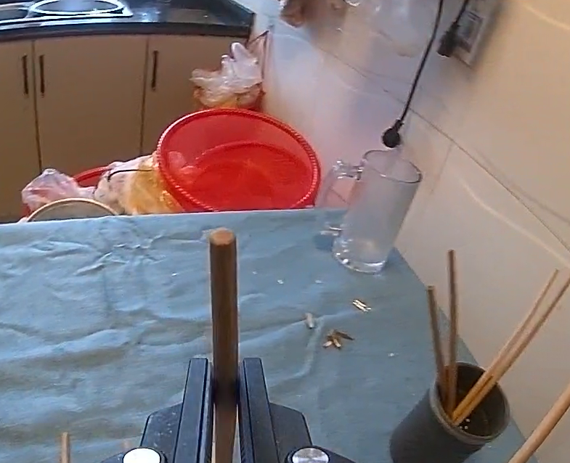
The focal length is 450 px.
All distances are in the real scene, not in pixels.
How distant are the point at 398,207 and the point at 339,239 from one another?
9.8cm

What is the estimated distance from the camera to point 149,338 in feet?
1.423

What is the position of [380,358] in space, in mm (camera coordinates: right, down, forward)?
(113, 143, 491)

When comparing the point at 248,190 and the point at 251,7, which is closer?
the point at 248,190

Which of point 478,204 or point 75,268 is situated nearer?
point 75,268

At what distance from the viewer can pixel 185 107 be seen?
1478mm

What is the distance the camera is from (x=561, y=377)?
1.670ft

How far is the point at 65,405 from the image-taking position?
0.345 meters

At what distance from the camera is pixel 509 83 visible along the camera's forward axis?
568 millimetres

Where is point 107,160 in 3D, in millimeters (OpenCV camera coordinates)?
(-621, -258, 1482)

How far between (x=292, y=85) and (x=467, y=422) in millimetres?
995

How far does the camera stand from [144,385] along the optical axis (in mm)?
388

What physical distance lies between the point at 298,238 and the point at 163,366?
28.7cm

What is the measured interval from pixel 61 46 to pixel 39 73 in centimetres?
11.4

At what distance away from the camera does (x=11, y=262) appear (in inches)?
18.06

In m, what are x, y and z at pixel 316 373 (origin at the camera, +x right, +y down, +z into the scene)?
(0.036, 0.148, 0.453)

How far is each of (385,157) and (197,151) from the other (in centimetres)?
55.4

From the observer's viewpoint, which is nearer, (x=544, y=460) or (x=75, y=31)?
(x=544, y=460)

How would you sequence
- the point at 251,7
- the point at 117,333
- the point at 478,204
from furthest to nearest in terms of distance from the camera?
the point at 251,7, the point at 478,204, the point at 117,333

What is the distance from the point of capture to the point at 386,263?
2.092ft

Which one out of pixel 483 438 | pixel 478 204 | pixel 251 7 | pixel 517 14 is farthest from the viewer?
pixel 251 7

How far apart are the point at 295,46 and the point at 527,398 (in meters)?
0.990

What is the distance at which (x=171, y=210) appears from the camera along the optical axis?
0.815m
